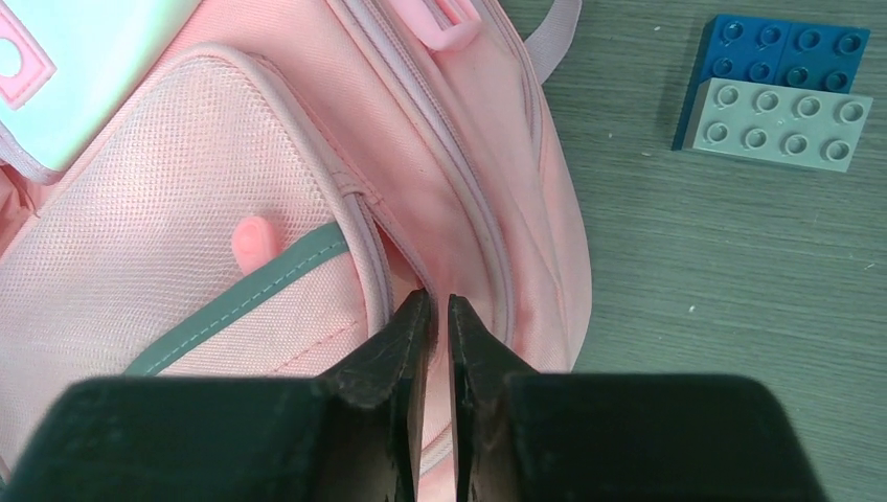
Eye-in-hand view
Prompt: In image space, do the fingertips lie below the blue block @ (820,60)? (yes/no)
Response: Yes.

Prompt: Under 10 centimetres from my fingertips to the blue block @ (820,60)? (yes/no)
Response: No.

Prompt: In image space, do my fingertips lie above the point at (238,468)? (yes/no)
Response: Yes.

